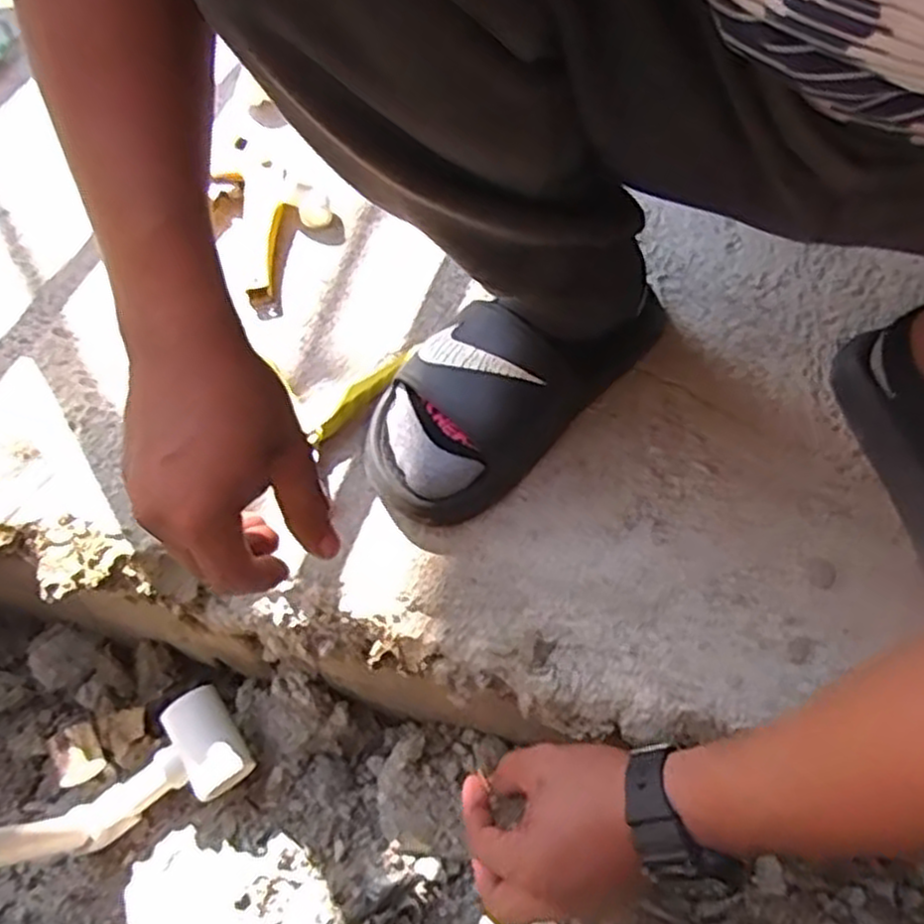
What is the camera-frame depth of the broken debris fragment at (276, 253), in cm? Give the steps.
Edge pixels: (287, 203), (259, 316)
Actual size parallel to the image plane ~ 10.2 cm
Apparent size = sqrt((287 - 259)**2 + (316 - 203)**2) = 116 px
Focal length ~ 780 px
Distance = focal length * actual size / apparent size = 780 * 10.2 / 116 = 68.6 cm
